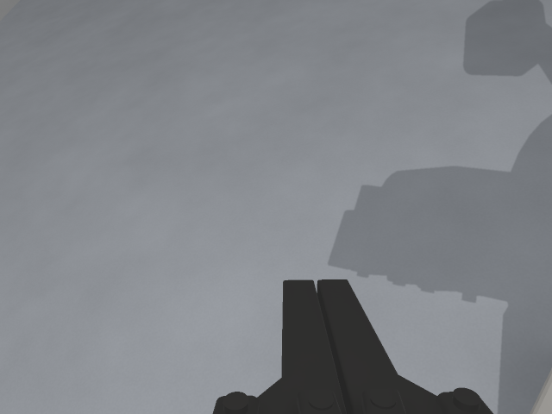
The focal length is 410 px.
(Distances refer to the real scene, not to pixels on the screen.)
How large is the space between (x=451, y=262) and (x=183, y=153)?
0.169 meters

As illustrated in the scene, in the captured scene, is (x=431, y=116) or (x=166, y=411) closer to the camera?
(x=166, y=411)

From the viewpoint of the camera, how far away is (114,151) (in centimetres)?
28.0

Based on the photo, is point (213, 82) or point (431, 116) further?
point (213, 82)

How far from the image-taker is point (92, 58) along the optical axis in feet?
1.364

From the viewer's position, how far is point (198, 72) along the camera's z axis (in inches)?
12.96

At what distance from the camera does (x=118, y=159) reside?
0.271 meters

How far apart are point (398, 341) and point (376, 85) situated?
0.165 metres

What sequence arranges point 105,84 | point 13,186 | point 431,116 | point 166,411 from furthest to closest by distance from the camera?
point 105,84 → point 13,186 → point 431,116 → point 166,411

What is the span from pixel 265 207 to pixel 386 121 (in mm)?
84

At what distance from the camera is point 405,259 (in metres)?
0.164

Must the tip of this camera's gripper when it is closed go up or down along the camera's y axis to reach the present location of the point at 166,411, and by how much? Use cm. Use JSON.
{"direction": "down", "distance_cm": 4.3}

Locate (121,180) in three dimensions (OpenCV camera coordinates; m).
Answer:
(-0.095, -0.016, 0.253)

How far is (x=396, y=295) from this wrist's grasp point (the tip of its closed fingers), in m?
0.041

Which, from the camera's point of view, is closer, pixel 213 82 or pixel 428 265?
pixel 428 265

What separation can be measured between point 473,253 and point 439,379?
0.052 m

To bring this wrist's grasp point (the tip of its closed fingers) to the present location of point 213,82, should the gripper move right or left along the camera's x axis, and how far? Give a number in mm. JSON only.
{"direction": "left", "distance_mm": 60}

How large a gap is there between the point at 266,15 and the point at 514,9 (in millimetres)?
202

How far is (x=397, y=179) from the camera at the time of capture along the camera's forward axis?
0.638 ft

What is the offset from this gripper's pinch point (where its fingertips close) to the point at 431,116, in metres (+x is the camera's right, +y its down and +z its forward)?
(0.071, -0.078, 0.090)

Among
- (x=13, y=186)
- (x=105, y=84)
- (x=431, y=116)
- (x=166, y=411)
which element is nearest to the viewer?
(x=166, y=411)

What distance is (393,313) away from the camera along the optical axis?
15.0 cm

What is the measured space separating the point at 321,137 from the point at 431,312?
4.66 inches

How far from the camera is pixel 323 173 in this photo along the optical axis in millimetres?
211

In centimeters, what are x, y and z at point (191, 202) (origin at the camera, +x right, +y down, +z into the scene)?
(-4.6, -0.3, 22.2)

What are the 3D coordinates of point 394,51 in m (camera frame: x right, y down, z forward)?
(0.079, -0.104, 0.274)

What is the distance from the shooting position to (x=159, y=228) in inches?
8.42
